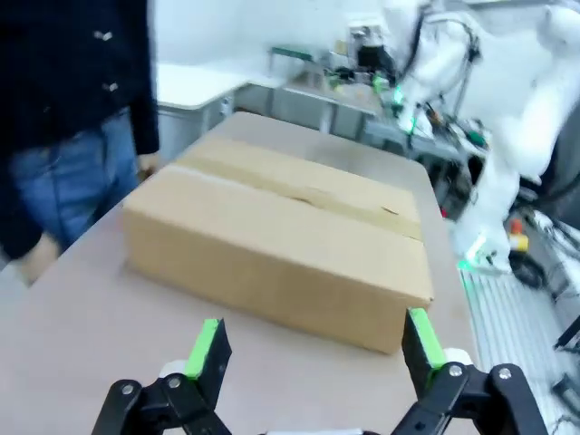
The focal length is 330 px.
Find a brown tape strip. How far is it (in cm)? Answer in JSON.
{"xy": [381, 217], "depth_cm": 42.2}
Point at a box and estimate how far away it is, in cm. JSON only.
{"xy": [304, 245], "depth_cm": 34.4}
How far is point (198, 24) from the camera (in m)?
2.195
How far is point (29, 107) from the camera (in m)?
0.326
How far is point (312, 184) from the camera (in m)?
0.458
